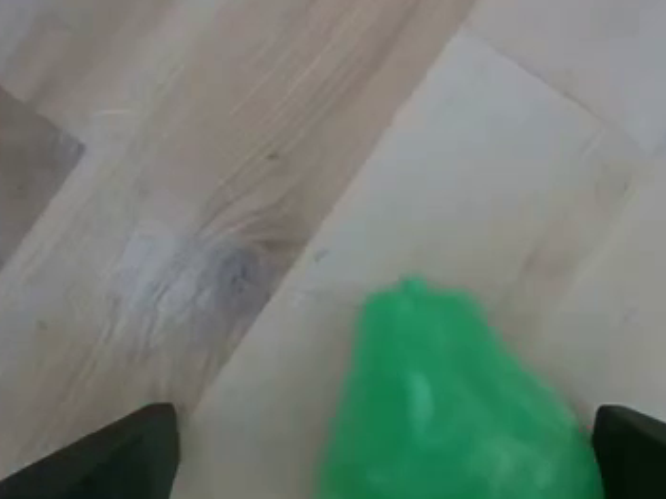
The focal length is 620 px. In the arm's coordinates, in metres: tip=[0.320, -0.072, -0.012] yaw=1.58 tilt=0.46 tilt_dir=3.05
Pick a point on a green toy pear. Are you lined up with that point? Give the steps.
Green toy pear: at (460, 471)
Spot straight below the gripper: (396, 431)
Error right in the picture ≈ 0.007 m
Error up in the picture ≈ -0.005 m
Picture right, in the arm's axes = (cos(yaw), sin(yaw)) = (cos(1.58), sin(1.58)) = (-0.009, 1.000)
Picture up, in the arm's axes = (-sin(yaw), cos(yaw)) = (-1.000, -0.009)
Move = error right × picture right + error up × picture up = 0.007 × (-0.009, 1.000) + (-0.005) × (-1.000, -0.009) = (0.005, 0.007) m
New position = tip + move = (0.320, -0.072) + (0.005, 0.007) = (0.325, -0.065) m
Distance to move = √(0.005² + 0.007²) = 0.009 m
Lined up (within 0.02 m)? 0.009 < 0.02, so yes
